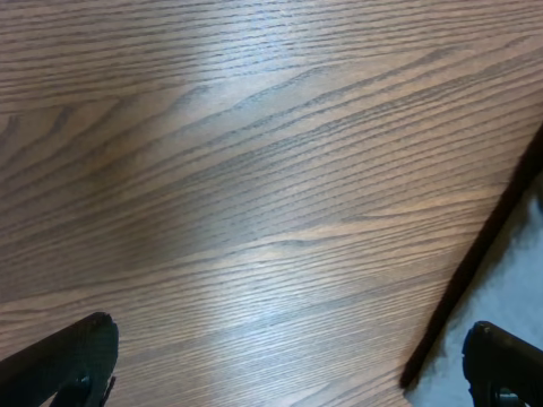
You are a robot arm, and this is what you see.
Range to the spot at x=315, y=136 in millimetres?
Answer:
276 mm
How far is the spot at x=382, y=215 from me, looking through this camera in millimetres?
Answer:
308 mm
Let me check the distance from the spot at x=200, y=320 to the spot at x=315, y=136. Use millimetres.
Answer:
175 mm
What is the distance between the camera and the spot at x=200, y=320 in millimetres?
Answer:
304 mm
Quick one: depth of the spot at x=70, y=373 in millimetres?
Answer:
79 mm
